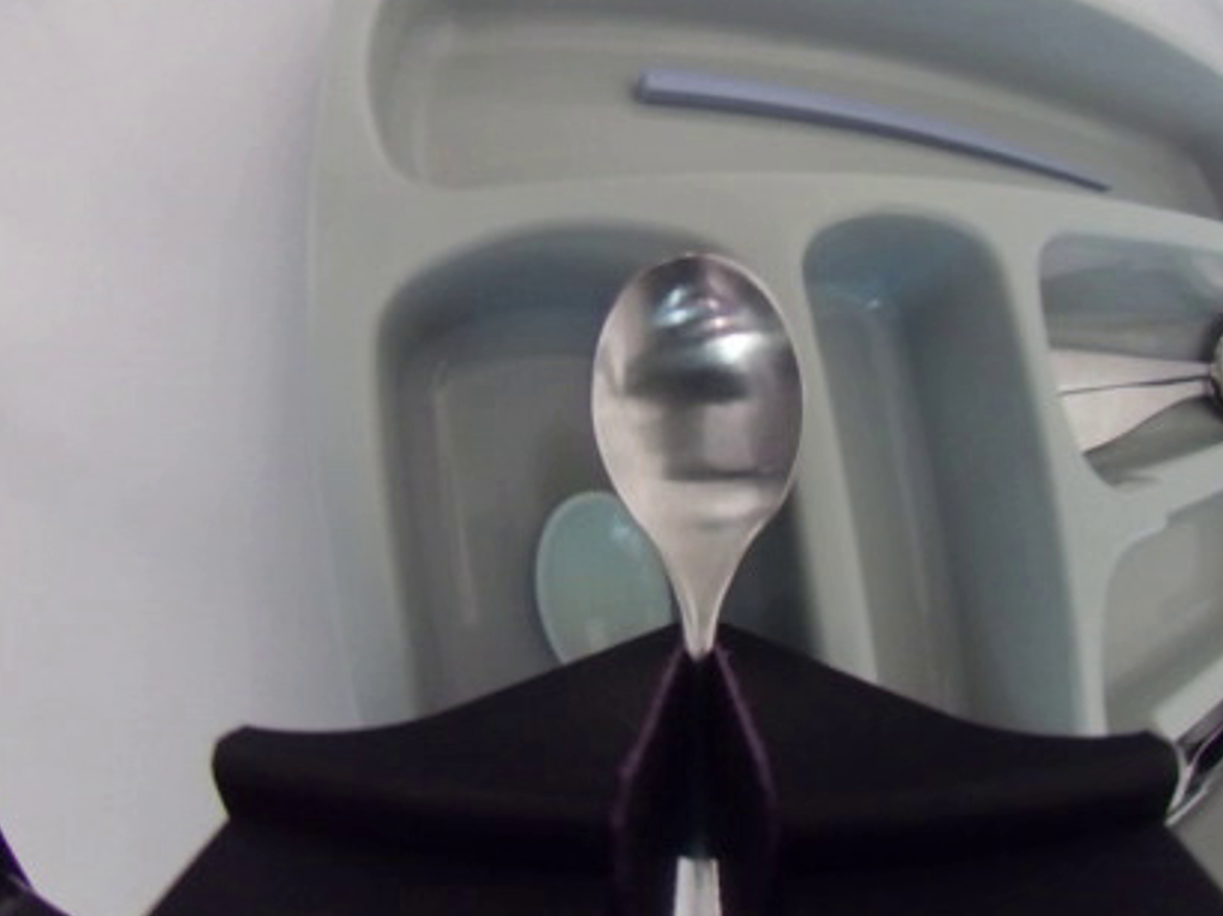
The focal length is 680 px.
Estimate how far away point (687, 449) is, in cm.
8.5
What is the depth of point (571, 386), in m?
0.126
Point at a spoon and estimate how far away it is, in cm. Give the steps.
Pixel: (696, 368)
Edges: (615, 485), (802, 413)
Size in pixels = sqrt((802 - 615)**2 + (485 - 413)**2) = 200 px
Real size ~ 2.6 cm
Distance = focal length * real size / size in pixels = 680 * 2.6 / 200 = 8.8 cm
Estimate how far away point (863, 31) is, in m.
0.160
